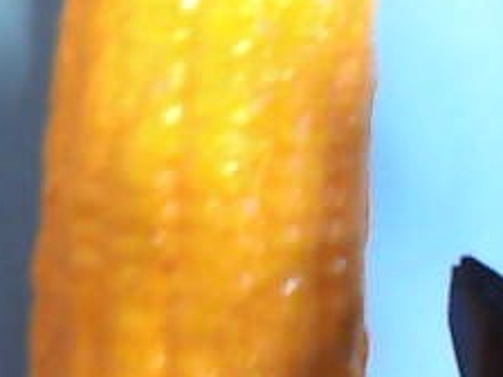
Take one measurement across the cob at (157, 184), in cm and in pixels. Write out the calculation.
True span ≈ 5.3 cm
Endpoints: (43, 179), (368, 194)
Apparent span = √((368 − 43)² + (194 − 179)²) = 325 px
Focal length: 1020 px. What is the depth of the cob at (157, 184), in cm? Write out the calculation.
Depth = focal length × true span ÷ apparent span = 1020 × 5.3 ÷ 325 = 16.6 cm
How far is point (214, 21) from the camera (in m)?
0.154
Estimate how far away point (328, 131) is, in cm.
15.9
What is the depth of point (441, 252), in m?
0.210
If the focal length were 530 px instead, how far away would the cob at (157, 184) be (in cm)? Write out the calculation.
Depth = focal length × true span ÷ apparent span = 530 × 5.3 ÷ 325 = 8.6 cm
